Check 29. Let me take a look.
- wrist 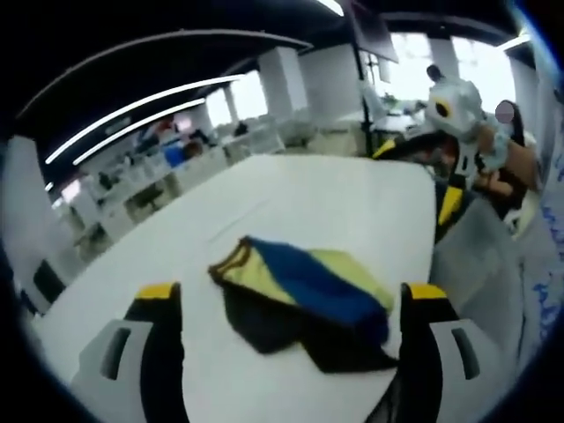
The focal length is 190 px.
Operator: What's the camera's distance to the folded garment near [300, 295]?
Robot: ~30.5 cm
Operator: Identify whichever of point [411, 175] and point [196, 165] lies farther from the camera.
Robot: point [196, 165]
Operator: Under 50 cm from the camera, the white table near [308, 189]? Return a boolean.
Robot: false
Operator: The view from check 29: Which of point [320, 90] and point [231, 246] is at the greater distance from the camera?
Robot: point [320, 90]
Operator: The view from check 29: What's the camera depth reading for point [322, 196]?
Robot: ~63.9 cm
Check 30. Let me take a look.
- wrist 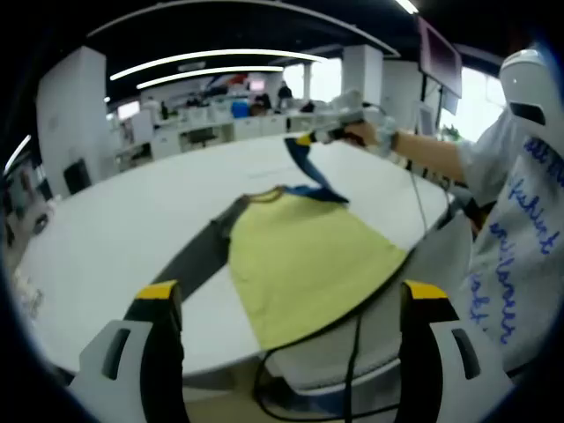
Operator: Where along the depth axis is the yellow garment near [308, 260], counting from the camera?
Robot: ~37.5 cm
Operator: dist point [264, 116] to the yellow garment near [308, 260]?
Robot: ~252.7 cm
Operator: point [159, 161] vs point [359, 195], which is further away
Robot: point [159, 161]
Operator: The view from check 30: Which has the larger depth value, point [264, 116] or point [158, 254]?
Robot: point [264, 116]
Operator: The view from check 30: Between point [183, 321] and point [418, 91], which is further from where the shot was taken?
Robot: point [418, 91]
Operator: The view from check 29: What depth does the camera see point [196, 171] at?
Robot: ~220.3 cm
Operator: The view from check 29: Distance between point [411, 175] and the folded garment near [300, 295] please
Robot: ~63.4 cm
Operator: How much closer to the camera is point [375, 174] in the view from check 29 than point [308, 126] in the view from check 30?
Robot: 186.7 cm
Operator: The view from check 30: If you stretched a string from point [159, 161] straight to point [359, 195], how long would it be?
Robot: ~112.4 cm
